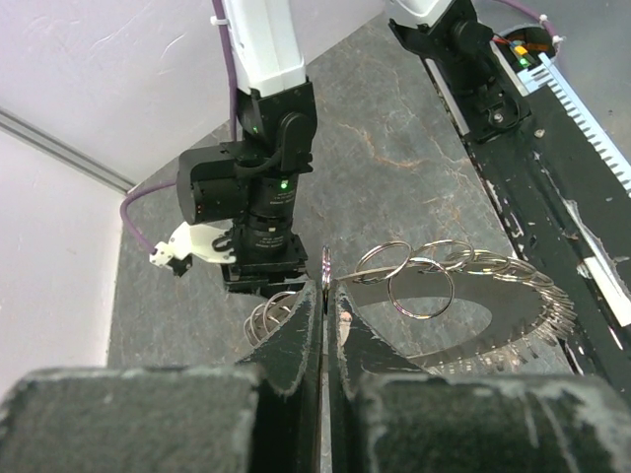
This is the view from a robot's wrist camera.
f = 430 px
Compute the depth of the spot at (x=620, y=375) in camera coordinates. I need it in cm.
That's 34.8 centimetres.
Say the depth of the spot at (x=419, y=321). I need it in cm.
46.9 centimetres.
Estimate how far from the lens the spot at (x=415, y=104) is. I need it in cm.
Somewhere near 60.4 centimetres.
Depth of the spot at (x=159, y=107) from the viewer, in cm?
Around 87.9 centimetres.
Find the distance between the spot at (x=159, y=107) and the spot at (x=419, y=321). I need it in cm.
Estimated: 69.6 centimetres.
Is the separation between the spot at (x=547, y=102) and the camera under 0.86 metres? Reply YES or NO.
YES
